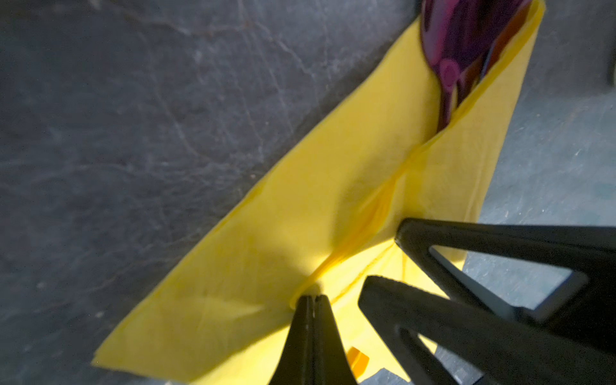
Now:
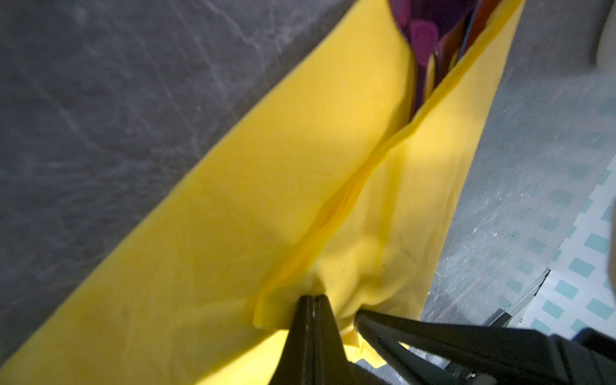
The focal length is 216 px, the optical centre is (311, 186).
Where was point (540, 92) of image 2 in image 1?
[557, 111]
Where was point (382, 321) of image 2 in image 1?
moved
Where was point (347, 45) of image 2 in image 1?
[383, 73]
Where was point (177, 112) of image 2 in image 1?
[251, 126]
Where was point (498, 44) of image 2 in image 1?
[514, 70]
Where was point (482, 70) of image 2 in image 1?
[499, 92]
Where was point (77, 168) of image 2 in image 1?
[178, 167]
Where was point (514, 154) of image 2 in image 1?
[533, 169]
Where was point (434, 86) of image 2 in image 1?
[456, 105]
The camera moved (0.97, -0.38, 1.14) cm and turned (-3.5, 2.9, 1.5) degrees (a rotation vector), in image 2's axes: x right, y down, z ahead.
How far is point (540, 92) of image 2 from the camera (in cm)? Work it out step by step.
Match in image 1: (557, 111)
Lens distortion: small, but non-square pixels can throw off triangulation
Depth by eye ≈ 13.9 cm
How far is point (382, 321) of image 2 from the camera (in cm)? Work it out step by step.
Match in image 1: it moved, so can't triangulate
Depth by eye ≈ 10.9 cm
